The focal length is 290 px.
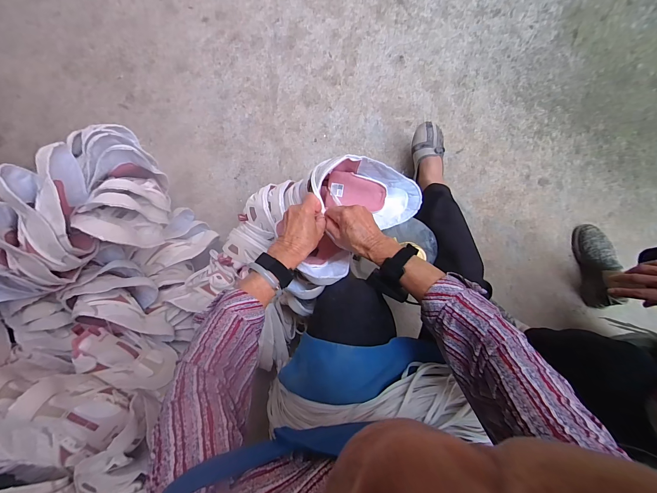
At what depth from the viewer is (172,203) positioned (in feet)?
2.642

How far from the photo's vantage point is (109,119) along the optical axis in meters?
0.800

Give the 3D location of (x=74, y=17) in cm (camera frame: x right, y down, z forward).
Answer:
(-69.6, -62.8, 80.2)

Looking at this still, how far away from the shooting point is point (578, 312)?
34.64 inches

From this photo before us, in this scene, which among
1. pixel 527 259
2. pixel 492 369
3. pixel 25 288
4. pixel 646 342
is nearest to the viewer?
pixel 492 369

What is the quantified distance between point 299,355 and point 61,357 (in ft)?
1.935

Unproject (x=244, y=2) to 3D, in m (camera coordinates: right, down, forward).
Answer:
(-0.243, -0.702, 0.839)

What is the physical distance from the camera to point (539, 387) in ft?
0.955

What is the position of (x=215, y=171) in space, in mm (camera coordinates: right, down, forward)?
(-320, -211, 829)

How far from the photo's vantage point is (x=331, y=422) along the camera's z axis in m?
0.444

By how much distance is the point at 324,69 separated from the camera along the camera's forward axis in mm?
851

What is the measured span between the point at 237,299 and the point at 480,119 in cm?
89.3

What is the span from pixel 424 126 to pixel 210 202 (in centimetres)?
61.8

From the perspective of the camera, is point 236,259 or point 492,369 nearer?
point 492,369

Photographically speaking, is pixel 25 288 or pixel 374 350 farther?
pixel 25 288

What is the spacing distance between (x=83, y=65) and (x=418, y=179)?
968 mm

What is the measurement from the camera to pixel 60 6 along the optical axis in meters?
0.800

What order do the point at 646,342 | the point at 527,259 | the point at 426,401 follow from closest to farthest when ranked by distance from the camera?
1. the point at 426,401
2. the point at 646,342
3. the point at 527,259

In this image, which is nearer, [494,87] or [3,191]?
[3,191]

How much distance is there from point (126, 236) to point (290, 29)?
740 mm

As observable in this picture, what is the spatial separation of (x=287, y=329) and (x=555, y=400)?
1.690 feet

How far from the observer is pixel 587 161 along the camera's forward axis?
0.914 meters

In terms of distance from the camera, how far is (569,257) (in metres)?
0.892
